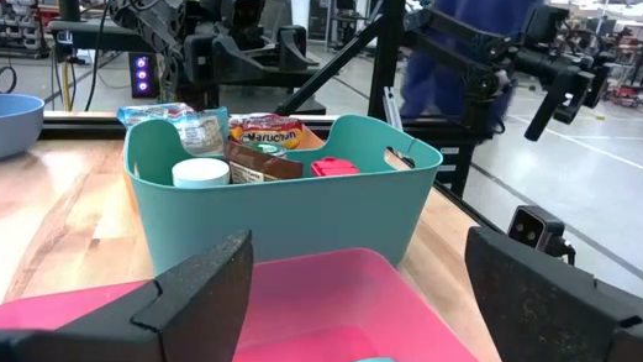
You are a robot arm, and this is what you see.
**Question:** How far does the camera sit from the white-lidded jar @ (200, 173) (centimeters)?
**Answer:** ~31.7 centimeters

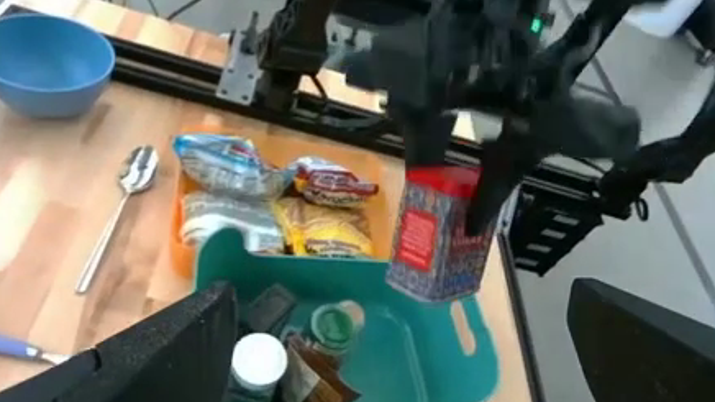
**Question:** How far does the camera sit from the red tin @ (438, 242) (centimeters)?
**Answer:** ~33.8 centimeters

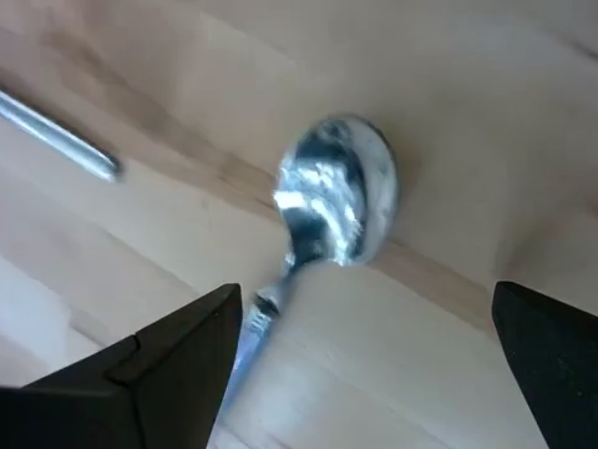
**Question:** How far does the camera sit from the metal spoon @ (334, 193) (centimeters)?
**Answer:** ~9.9 centimeters

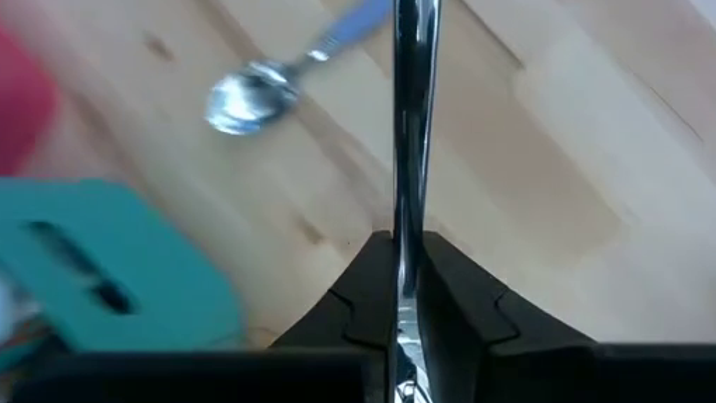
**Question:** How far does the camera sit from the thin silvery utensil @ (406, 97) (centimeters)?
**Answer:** ~9.2 centimeters

